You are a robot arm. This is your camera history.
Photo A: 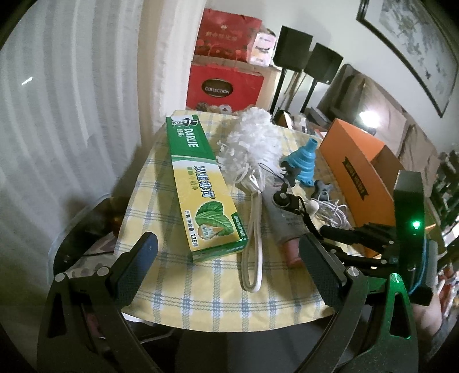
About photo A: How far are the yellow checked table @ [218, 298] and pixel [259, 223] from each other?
Straight-line distance, the yellow checked table @ [218, 298] to pixel [259, 223]: 3.9 inches.

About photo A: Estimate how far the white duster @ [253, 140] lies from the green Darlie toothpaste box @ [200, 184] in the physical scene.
The 3D distance between the green Darlie toothpaste box @ [200, 184] and the white duster @ [253, 140] comes to 3.9 inches.

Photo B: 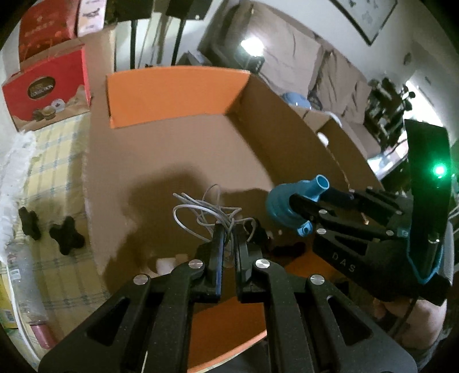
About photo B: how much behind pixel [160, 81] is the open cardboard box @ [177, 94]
Relative to pixel [160, 81], the open cardboard box @ [177, 94] is further back by 1.4 inches.

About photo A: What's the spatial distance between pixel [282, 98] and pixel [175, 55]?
The estimated distance from pixel [175, 55] to pixel [282, 98] is 38.5 inches.

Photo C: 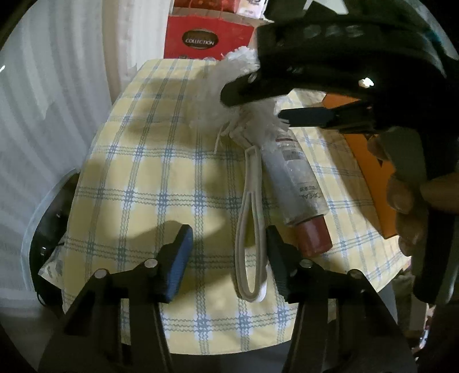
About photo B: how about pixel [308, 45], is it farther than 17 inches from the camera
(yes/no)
Yes

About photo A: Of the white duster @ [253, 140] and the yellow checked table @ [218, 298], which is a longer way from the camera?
Of the white duster @ [253, 140] and the yellow checked table @ [218, 298], the more remote from the camera is the white duster.

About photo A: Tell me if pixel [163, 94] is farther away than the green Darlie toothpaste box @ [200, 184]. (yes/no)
Yes

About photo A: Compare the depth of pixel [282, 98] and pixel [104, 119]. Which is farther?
Between pixel [282, 98] and pixel [104, 119], the one lying at greater depth is pixel [282, 98].

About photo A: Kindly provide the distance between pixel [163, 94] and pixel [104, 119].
The real-world distance between pixel [163, 94] and pixel [104, 119] is approximately 5.6 inches.

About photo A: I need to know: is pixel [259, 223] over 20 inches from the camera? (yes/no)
No

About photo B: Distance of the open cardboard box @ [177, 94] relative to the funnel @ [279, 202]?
Going straight from the funnel @ [279, 202] to the open cardboard box @ [177, 94] covers 8.4 inches.

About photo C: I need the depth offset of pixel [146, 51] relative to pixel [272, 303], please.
Along the optical axis, pixel [146, 51] lies beyond pixel [272, 303] by 6.6 inches.

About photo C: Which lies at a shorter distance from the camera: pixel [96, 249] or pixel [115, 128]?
Between pixel [115, 128] and pixel [96, 249], the nearer to the camera turns out to be pixel [96, 249].

